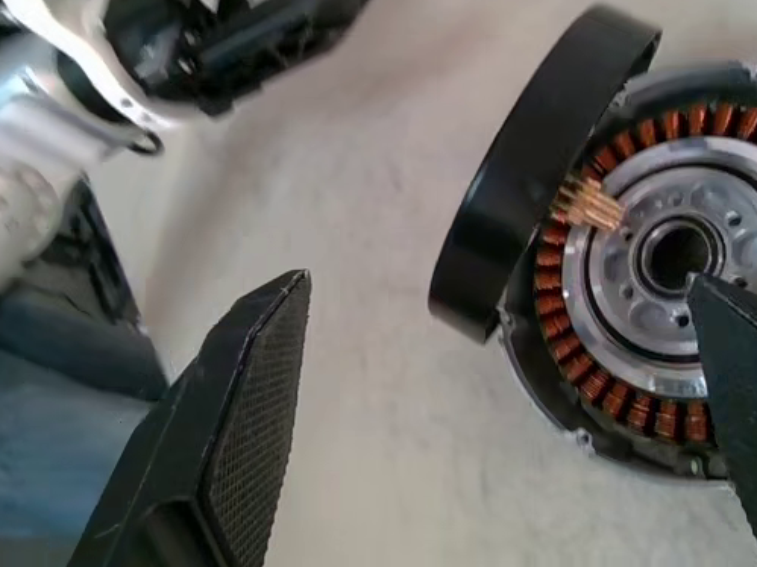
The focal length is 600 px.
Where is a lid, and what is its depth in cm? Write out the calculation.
Location: (607, 46)
Opposite edges: (444, 319), (623, 14)
Size in the image = sqrt((623 - 444)**2 + (319 - 14)**2) = 354 px
Actual size ~ 7.3 cm
Distance from the camera = focal length * actual size / size in the image = 600 * 7.3 / 354 = 12.4 cm
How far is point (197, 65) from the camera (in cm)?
21.1
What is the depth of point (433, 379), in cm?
20.0
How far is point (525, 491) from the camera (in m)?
0.166
